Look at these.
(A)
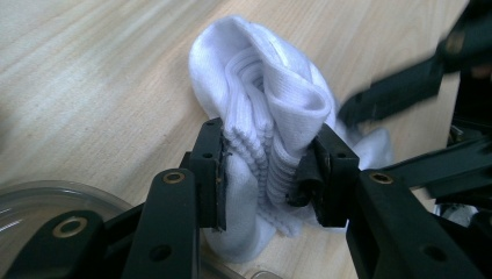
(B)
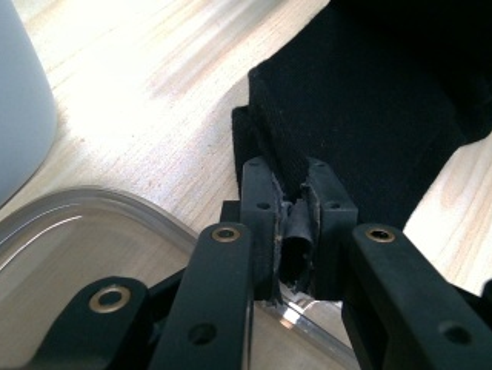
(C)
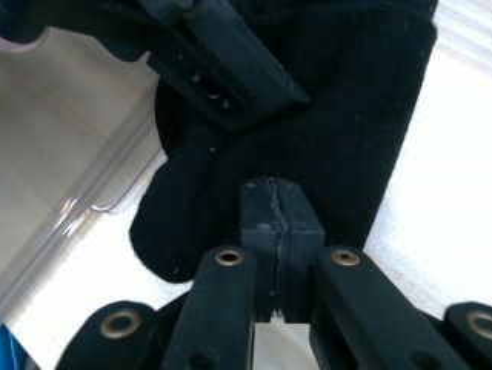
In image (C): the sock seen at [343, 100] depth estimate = 4.2 inches
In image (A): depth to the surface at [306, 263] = 4.7 inches
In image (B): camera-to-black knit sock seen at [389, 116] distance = 5.7 inches
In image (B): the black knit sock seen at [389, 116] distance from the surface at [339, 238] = 3.6 inches
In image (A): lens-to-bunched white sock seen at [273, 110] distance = 3.2 inches
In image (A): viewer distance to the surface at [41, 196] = 3.4 inches
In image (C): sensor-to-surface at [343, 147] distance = 4.2 inches
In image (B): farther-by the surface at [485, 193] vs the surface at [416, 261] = 3.8 inches
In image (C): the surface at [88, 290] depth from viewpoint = 4.9 inches
